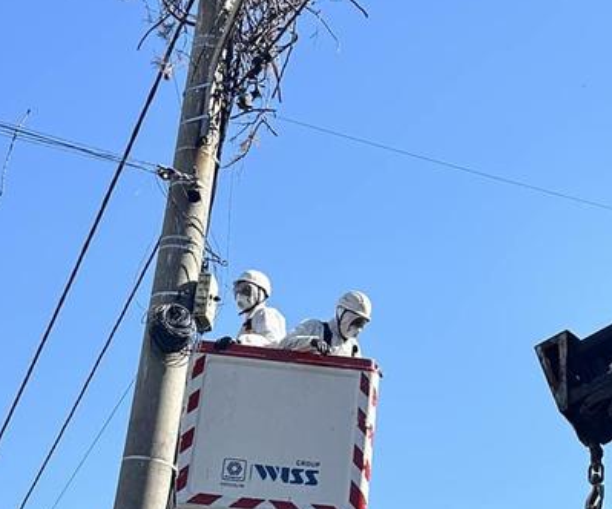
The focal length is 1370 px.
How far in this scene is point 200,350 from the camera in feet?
25.5

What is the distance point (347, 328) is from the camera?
7997 mm

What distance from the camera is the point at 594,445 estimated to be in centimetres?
741

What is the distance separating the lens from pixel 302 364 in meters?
7.71

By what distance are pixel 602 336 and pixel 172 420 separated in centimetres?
246

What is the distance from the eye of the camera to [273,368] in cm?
774

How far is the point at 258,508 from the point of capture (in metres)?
7.40

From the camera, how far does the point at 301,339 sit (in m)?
7.97

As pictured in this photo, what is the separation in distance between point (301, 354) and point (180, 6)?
335cm

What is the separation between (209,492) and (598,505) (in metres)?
2.10

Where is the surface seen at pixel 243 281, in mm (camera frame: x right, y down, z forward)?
(-372, 165, 8306)

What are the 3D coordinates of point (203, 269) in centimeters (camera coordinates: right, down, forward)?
(-61, 9, 831)

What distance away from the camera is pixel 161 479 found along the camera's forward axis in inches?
301

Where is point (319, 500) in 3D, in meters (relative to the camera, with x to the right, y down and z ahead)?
(0.07, 1.34, 7.40)

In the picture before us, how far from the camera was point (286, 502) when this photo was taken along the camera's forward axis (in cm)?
740
